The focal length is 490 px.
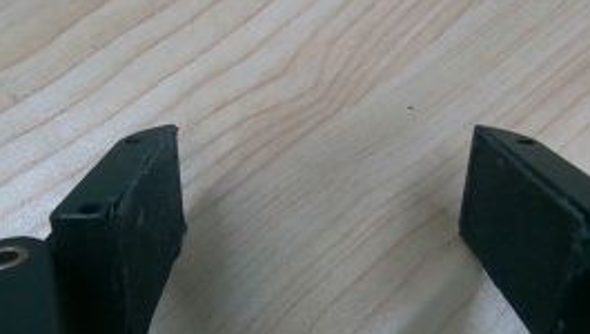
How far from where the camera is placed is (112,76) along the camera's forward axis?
0.12 meters

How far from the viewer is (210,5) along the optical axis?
0.14 meters

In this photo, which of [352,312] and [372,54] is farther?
[372,54]

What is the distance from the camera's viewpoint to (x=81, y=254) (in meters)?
0.07

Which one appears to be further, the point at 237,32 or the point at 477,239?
the point at 237,32

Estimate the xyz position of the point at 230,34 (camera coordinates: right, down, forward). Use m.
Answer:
(-0.017, -0.036, 0.131)

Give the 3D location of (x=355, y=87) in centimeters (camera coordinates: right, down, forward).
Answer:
(1.5, -2.0, 12.4)

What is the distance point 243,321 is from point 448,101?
73 mm

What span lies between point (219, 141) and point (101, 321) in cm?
5.6

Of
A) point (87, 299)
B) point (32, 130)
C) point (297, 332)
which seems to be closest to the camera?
point (87, 299)

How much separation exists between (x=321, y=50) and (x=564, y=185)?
0.249ft

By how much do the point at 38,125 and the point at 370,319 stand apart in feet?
0.30

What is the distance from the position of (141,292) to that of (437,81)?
0.293 feet

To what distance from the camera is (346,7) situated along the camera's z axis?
5.33 inches

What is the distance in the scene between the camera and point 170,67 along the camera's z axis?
0.412 ft

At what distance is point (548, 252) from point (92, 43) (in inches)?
4.61

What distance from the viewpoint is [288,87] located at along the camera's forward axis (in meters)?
0.12

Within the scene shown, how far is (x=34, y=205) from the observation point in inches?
4.26

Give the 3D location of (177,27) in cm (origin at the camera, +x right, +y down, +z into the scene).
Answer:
(-3.2, -3.8, 13.1)

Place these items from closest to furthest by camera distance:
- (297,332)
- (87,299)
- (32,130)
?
(87,299)
(297,332)
(32,130)

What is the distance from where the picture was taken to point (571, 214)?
0.210ft

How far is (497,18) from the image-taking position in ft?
0.44
